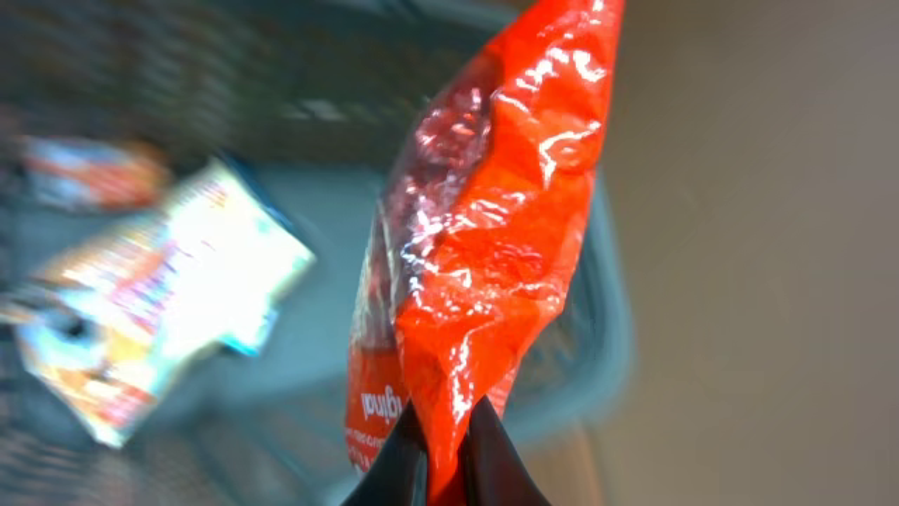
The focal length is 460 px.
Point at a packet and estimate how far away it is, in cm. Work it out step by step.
Position in the image: (166, 288)
Edge pixels: (113, 227), (199, 356)
Size in the image = √((199 − 113)² + (356 − 227)²) = 155 px
Actual size ≈ 13.0 cm
Distance = focal length × actual size / size in the image = 460 × 13.0 / 155 = 38.6 cm
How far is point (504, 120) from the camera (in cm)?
9.0
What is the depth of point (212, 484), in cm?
38.8
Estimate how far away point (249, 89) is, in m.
0.335
